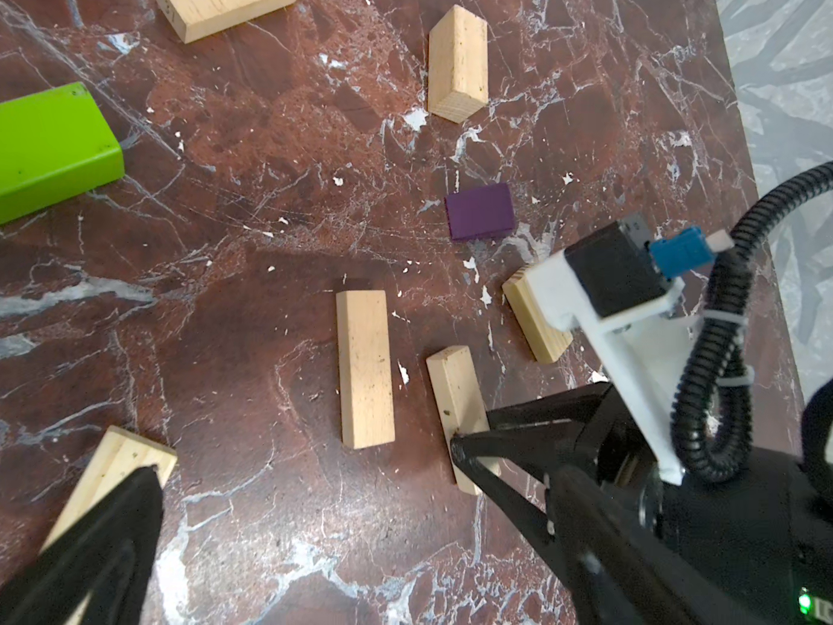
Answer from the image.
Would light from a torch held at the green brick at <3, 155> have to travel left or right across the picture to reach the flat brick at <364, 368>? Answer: right
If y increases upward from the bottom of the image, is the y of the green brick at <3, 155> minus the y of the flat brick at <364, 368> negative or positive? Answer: positive
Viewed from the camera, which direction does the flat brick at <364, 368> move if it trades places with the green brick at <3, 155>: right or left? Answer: left
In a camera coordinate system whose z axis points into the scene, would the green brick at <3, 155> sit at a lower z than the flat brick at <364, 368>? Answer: yes
